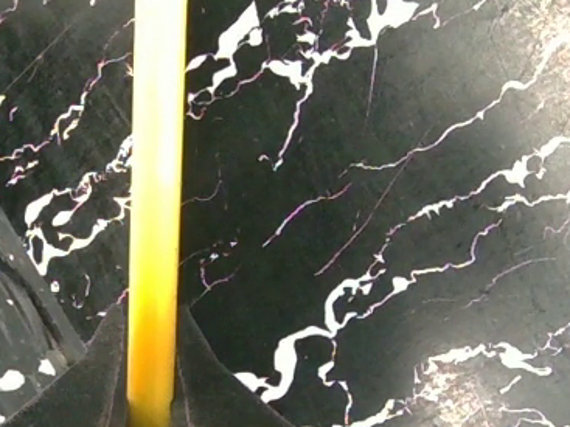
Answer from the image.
Input: Depth of the spot at pixel 535,120 from the viewer?
1. 0.139 meters 2. 0.064 meters 3. 0.030 meters 4. 0.301 meters
Output: 4
Input: Could you estimate how far the spot at pixel 227,72 is from the camera?
1. 0.336 meters 2. 0.102 meters 3. 0.185 meters
Output: 1
Input: I want to know how far the spot at pixel 27,183 is from the camera.
1. 0.266 meters 2. 0.544 meters 3. 0.381 meters 4. 0.778 meters
Output: 3
Input: Could you tell me how far apart the spot at pixel 517,221 and the spot at pixel 227,72 really are?
1. 0.254 meters 2. 0.148 meters
Output: 2
